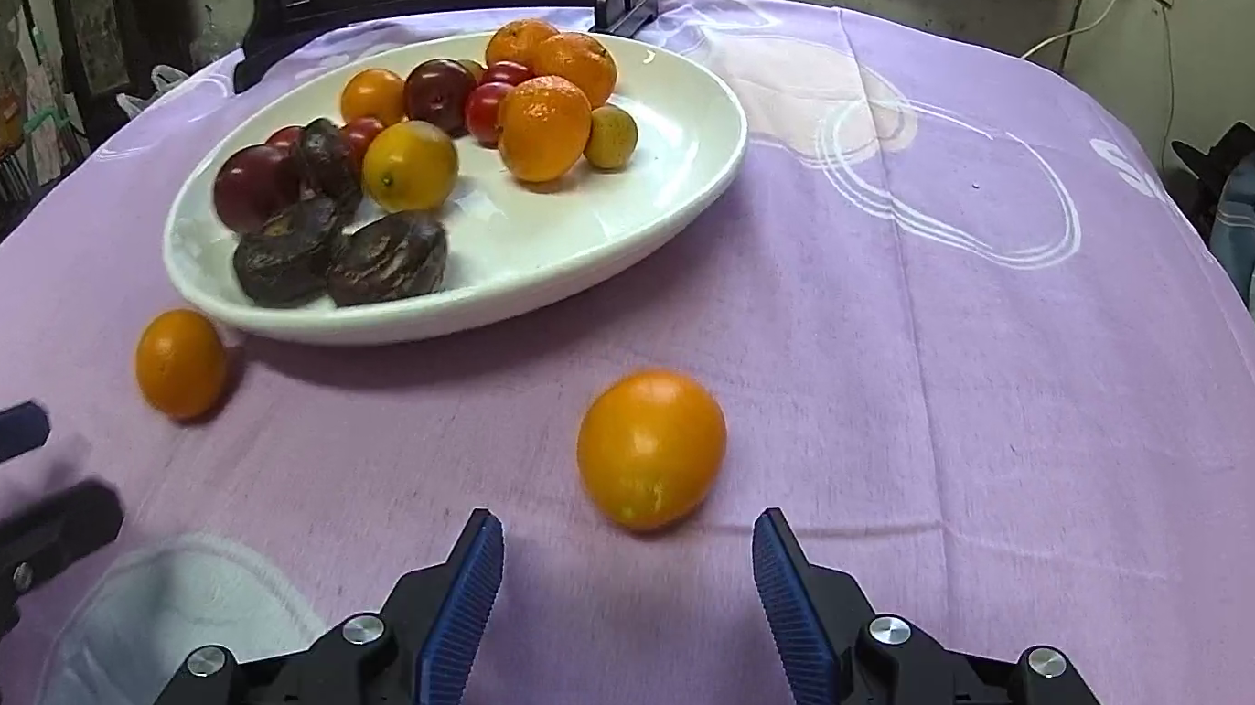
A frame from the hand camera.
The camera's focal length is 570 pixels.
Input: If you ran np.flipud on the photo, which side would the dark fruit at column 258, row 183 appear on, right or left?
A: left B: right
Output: A
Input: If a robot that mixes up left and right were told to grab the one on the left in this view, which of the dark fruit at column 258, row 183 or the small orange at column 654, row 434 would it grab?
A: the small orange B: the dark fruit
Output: A
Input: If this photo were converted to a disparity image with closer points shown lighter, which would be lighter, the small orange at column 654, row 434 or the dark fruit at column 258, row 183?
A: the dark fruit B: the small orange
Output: B
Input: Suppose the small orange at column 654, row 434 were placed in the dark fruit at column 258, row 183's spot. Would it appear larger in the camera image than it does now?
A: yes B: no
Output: B
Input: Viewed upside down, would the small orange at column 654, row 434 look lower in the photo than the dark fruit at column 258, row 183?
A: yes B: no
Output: B
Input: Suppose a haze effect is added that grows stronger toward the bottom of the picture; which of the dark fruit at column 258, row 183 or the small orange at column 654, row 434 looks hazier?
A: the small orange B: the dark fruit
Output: A
